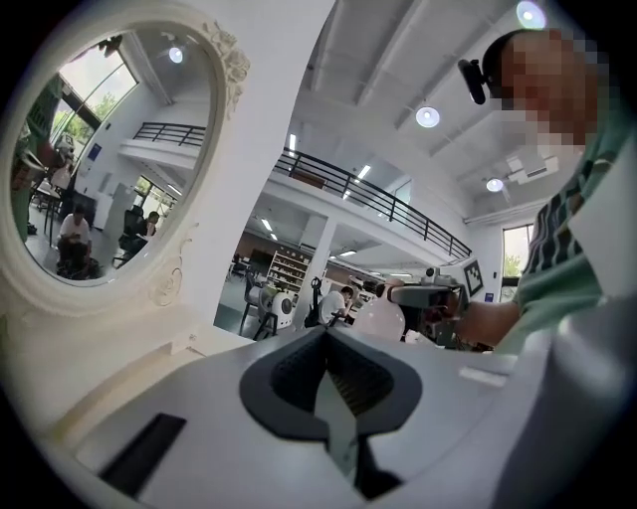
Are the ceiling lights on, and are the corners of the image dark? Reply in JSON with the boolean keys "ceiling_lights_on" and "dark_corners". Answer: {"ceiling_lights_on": true, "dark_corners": true}
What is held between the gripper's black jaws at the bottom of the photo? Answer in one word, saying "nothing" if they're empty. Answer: Nothing
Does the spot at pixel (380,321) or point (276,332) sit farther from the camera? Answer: point (276,332)
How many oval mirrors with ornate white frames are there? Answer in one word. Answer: One
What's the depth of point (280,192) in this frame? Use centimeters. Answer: 295 centimeters
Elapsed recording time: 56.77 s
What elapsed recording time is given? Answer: The elapsed recording time is 56.77 s.
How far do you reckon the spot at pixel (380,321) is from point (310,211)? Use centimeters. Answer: 312 centimeters
